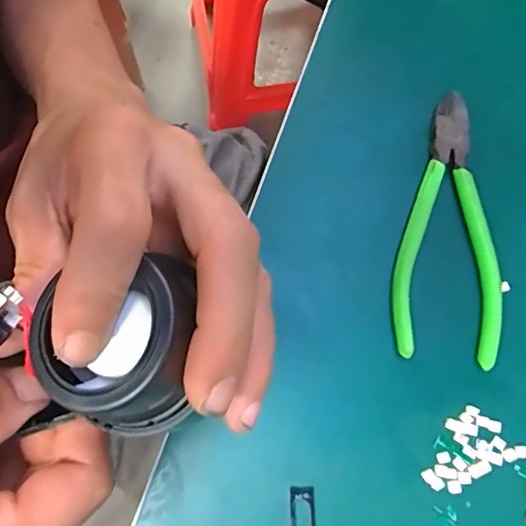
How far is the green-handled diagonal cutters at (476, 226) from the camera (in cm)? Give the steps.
Opposite edges: (450, 93), (486, 371)
Physical size ~ 15.6 cm
Size in the image = sqrt((486 - 450)**2 + (371 - 93)**2) = 280 px
Focal length ~ 510 px
Depth = focal length * physical size / size in the image = 510 * 15.6 / 280 = 28.4 cm
